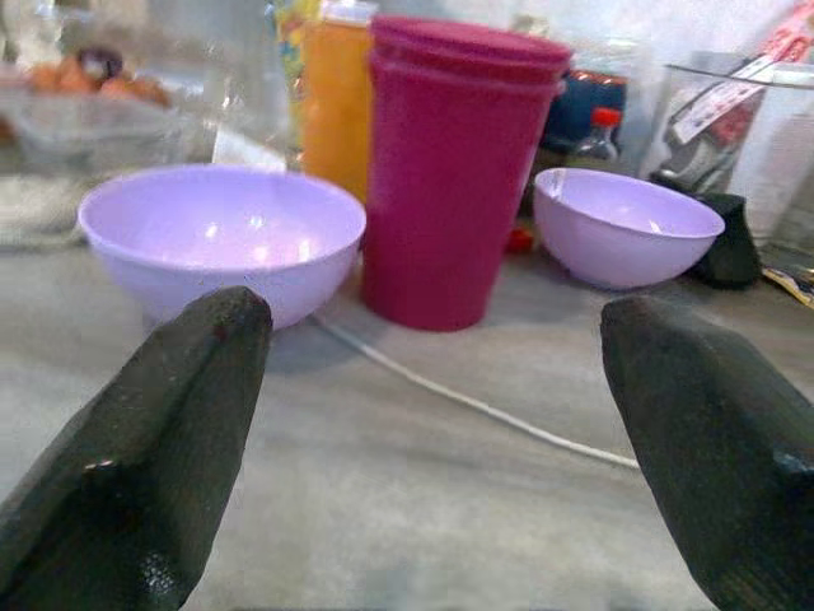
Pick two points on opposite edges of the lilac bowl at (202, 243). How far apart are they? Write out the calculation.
Real size ≈ 12.2 cm
Endpoints: (88, 236), (357, 254)
Size in the image = sqrt((357 - 88)^2 + (254 - 236)^2) = 270 px
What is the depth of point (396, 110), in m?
0.258
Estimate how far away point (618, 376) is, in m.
0.093
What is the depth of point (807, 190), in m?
0.448
